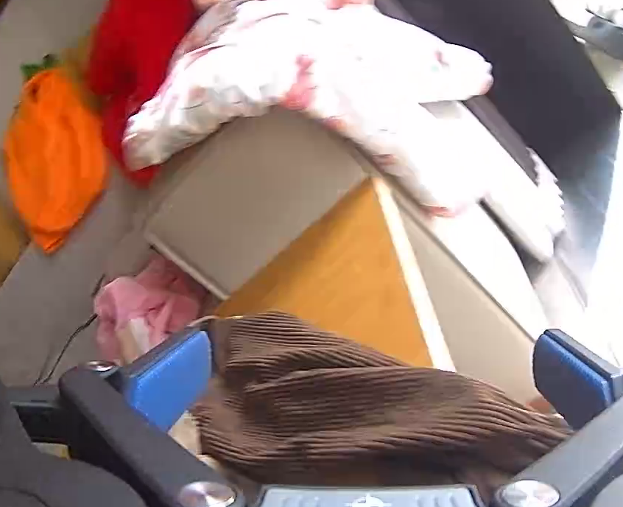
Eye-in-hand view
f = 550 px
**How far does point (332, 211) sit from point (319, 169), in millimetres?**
51 mm

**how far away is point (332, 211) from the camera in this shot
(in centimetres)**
51.0 cm

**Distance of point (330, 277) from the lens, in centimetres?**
43.1 cm

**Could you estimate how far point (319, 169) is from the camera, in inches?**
21.0 in

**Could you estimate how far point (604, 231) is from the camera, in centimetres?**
93.8 cm

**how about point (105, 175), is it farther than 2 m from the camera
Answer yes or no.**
No

